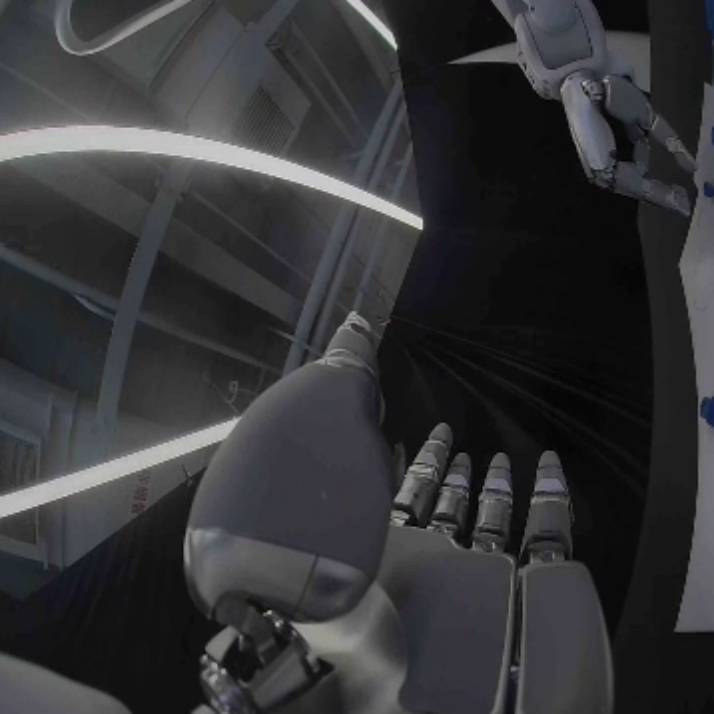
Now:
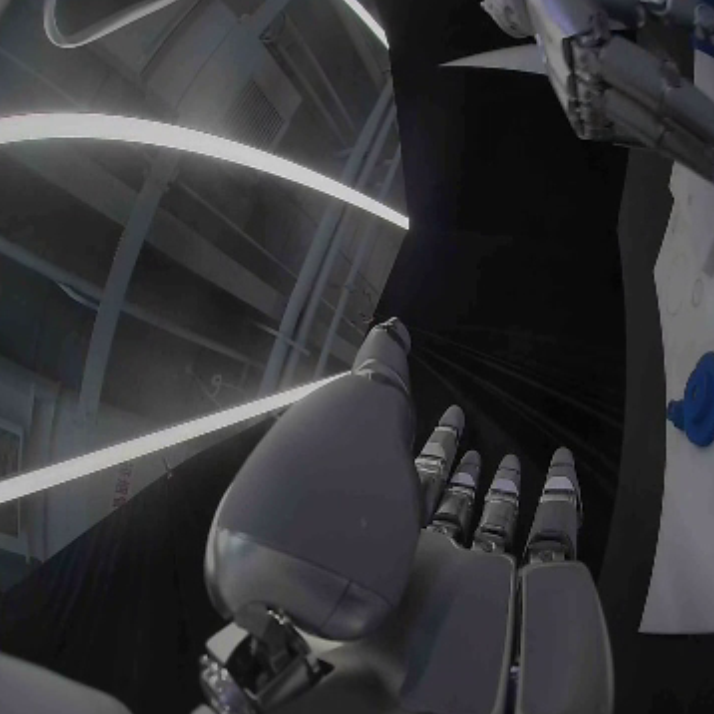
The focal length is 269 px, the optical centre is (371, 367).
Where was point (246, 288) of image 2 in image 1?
[261, 294]
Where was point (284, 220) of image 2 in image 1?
[297, 225]
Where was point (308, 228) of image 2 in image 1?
[321, 232]
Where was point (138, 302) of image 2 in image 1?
[154, 311]
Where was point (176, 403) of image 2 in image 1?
[193, 410]
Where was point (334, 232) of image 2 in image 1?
[347, 235]
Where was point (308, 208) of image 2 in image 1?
[320, 212]
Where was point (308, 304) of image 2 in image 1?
[323, 308]
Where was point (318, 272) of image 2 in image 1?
[332, 275]
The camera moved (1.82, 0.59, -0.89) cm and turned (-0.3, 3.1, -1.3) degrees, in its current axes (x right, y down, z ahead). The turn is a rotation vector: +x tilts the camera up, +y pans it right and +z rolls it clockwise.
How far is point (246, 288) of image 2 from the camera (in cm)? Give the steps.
Same point in image 1: (261, 294)
Lens distortion: too large to triangulate
Depth by eye ≈ 220.2 cm
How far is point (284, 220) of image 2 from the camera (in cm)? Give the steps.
Same point in image 1: (297, 225)
Lens distortion: too large to triangulate
Depth by eye ≈ 238.3 cm
